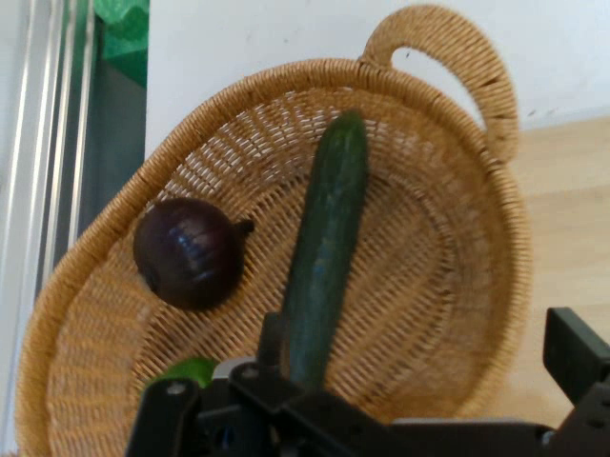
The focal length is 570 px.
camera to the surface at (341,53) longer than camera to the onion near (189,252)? Yes
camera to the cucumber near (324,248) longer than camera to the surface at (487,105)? Yes
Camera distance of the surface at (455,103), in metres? The depth is 0.327 metres.
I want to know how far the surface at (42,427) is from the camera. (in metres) Roughly 0.402 metres from the viewpoint.
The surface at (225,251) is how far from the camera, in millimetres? 382 millimetres from the camera.
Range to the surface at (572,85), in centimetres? Maybe 39.3 centimetres.
